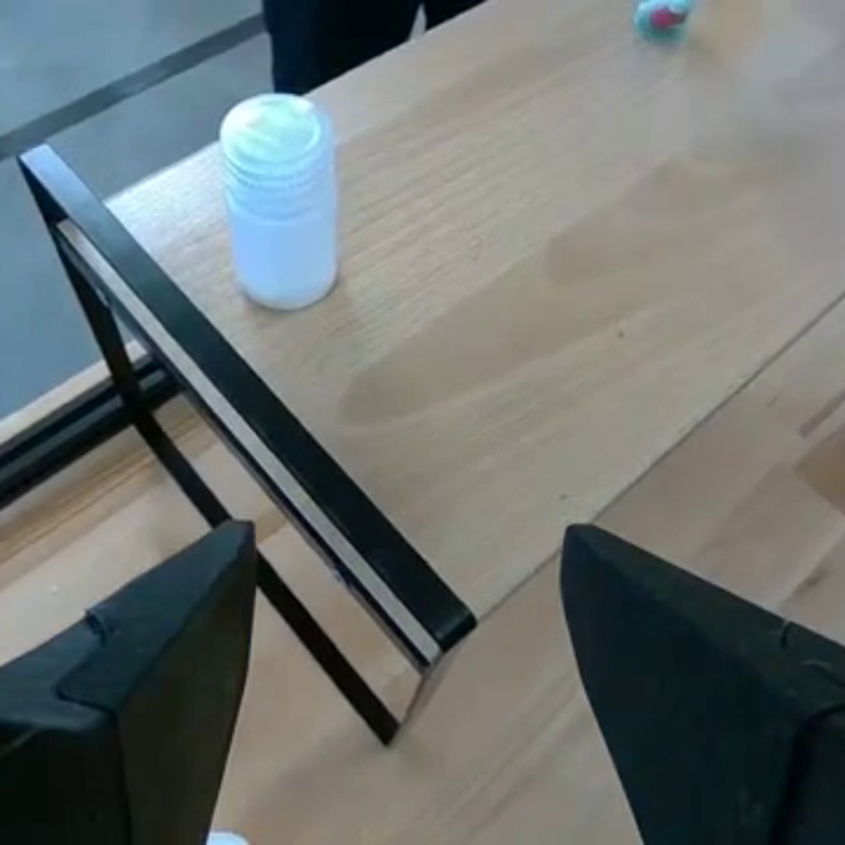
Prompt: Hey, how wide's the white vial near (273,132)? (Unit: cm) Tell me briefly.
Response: Roughly 3.3 cm.

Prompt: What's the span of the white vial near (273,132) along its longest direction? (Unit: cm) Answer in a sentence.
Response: I make the white vial near (273,132) about 6.4 cm.

